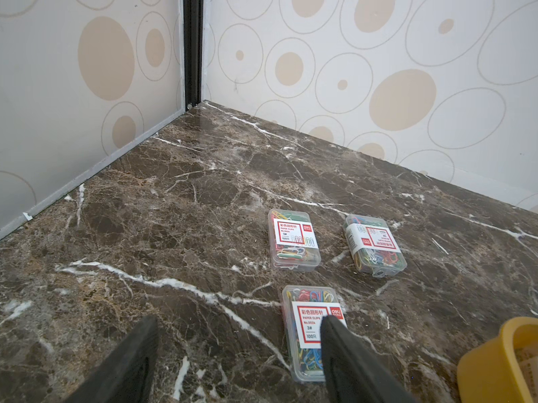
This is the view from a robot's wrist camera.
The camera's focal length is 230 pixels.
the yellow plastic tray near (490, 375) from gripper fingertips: 21.6 cm
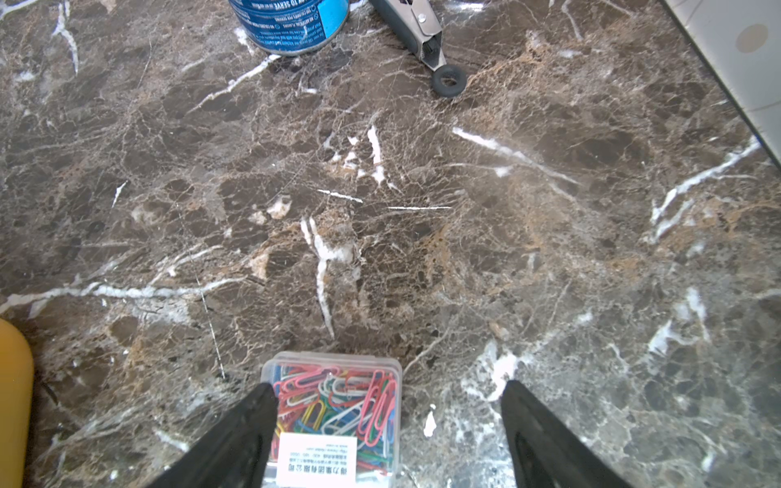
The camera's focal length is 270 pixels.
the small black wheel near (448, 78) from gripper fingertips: 18.5 cm
